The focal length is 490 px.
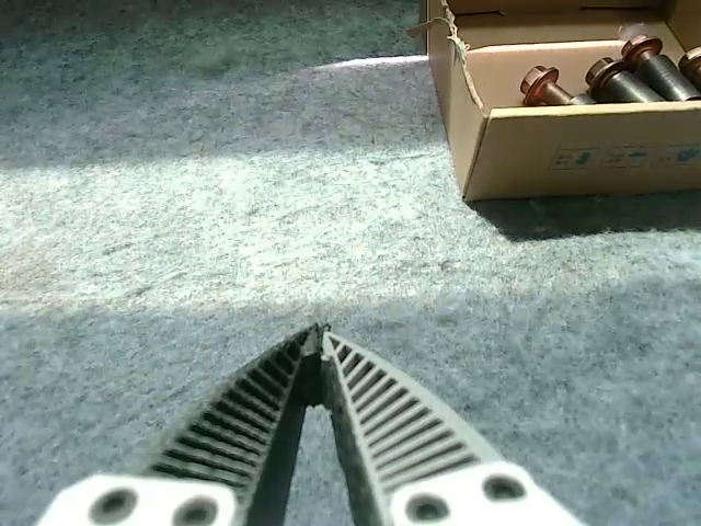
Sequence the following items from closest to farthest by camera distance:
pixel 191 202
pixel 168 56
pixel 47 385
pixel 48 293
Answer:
pixel 47 385 < pixel 48 293 < pixel 191 202 < pixel 168 56

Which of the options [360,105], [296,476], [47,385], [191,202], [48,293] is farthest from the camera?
[360,105]

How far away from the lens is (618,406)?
177 mm

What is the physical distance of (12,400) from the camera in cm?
18.3

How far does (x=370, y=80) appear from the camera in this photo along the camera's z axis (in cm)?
27.7

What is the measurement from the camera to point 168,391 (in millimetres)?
184

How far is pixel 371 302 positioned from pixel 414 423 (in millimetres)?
113

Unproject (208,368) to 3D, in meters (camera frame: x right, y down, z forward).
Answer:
(-0.054, 0.040, 0.188)

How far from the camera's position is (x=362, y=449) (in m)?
0.087

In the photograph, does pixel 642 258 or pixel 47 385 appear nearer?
pixel 47 385

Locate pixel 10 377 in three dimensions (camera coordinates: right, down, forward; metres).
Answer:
(-0.130, 0.044, 0.188)

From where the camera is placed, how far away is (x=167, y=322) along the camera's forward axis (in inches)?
7.83

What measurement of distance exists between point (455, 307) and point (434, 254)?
2.6 cm

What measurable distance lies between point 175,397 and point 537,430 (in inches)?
5.12

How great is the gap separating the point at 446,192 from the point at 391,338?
0.079 meters

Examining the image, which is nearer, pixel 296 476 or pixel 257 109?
pixel 296 476

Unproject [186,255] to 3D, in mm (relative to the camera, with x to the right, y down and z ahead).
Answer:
(-72, -3, 216)

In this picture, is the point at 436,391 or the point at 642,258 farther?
the point at 642,258

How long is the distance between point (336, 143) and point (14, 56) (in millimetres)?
212

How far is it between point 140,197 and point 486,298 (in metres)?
0.165

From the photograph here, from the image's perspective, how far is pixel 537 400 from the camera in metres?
0.179

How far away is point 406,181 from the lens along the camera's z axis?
0.237 metres

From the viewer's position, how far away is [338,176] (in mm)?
239
